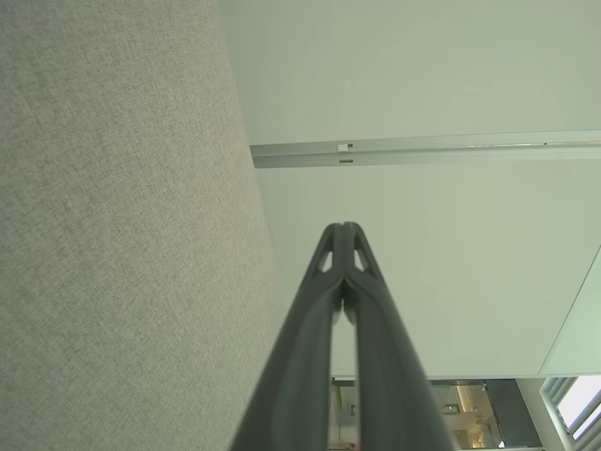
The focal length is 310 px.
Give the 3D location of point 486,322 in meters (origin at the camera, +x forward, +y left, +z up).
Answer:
(0.960, -0.627, -0.329)

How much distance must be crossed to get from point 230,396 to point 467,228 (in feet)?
2.37

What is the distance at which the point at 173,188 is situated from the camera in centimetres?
24.8

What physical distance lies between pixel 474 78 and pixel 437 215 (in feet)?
1.13

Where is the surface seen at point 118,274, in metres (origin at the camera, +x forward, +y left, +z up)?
(0.196, 0.109, -0.029)

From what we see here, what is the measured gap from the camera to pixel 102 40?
0.18 m

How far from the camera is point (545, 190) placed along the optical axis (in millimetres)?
687

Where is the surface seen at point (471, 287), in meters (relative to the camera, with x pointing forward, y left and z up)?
(0.893, -0.535, -0.192)

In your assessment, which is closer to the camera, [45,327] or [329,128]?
[45,327]

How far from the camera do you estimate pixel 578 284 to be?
0.81 metres

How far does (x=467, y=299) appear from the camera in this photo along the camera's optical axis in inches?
36.20

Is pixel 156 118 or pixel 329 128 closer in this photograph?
pixel 156 118

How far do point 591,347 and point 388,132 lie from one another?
1.07m

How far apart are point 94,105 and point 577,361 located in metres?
1.50

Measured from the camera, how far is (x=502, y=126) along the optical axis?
2.087 feet

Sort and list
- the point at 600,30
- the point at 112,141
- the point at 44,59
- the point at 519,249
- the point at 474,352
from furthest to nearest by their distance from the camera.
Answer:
the point at 474,352 > the point at 519,249 > the point at 600,30 > the point at 112,141 > the point at 44,59

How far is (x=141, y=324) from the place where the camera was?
21.5 cm

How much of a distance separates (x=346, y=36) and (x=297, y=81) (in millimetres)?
140

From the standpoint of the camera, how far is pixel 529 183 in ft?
2.26

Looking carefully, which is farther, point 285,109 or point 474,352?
point 474,352

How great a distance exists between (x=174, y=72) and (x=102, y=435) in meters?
0.25

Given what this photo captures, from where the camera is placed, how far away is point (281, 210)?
2.883 ft

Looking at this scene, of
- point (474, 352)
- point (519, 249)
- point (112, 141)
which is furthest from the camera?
point (474, 352)
